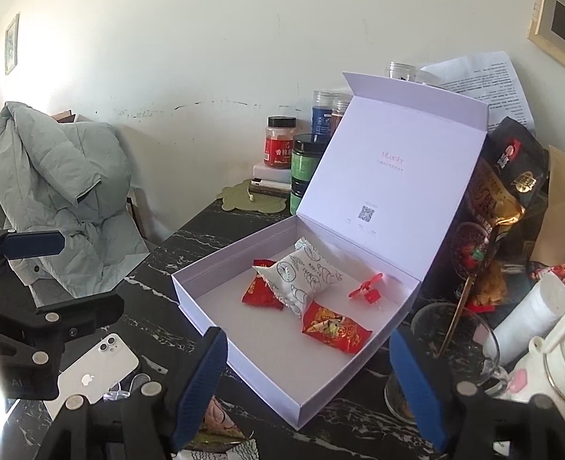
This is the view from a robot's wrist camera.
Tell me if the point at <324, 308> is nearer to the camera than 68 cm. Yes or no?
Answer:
Yes.
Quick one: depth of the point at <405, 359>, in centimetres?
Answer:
8.7 cm.
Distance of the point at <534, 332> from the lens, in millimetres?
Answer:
199 mm.
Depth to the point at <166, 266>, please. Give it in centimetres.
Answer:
43.6 cm.
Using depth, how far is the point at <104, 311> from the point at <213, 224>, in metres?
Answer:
0.427 m.
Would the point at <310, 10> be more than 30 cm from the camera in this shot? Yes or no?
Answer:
Yes.
